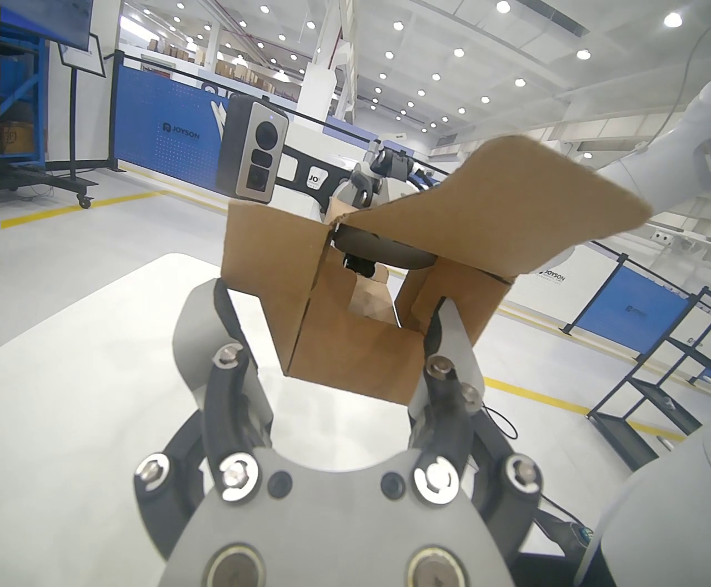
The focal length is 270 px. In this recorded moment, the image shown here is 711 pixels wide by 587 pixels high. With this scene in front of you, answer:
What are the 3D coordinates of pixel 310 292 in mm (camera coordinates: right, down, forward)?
(-12, -2, 110)

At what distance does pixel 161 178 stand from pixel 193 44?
3375 mm

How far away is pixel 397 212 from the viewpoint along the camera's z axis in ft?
0.25

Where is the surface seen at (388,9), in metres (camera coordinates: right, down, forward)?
(0.718, -4.245, 3.612)

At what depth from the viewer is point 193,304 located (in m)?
0.09

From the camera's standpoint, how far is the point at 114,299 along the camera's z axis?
0.39m

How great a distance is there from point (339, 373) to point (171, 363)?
0.31 meters

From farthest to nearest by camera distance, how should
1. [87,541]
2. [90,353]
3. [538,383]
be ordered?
[538,383]
[90,353]
[87,541]

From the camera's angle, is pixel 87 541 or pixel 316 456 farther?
pixel 316 456

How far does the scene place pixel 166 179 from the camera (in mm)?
2925

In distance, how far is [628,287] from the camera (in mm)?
2973

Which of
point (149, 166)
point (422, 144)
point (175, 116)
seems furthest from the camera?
point (422, 144)

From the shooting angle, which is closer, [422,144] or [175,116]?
[175,116]

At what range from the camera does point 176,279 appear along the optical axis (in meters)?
0.50

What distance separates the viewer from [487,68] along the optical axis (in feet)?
13.53

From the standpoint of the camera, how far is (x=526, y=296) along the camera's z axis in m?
3.37

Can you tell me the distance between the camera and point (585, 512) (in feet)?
3.65

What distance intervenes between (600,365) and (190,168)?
4986mm

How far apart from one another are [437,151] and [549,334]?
14.768 feet

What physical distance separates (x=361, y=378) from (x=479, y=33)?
539.0 centimetres

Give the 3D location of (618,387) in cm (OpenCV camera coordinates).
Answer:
(196.6, 62.6, 173.2)

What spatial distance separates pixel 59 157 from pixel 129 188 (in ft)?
1.98

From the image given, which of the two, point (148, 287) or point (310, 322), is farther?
point (148, 287)
